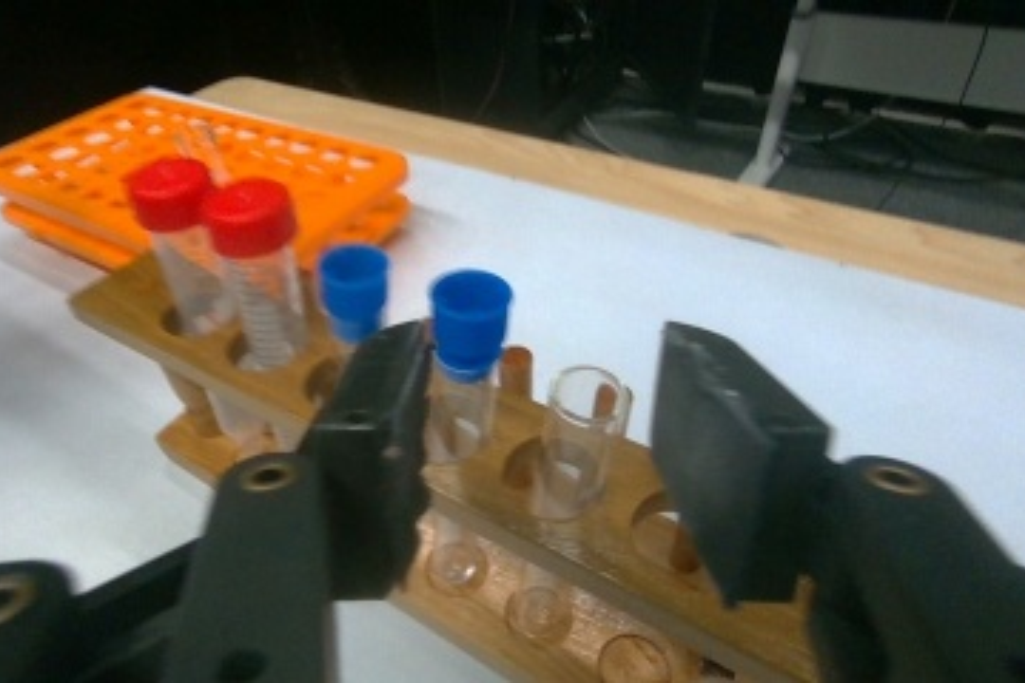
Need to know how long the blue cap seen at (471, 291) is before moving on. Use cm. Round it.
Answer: 2
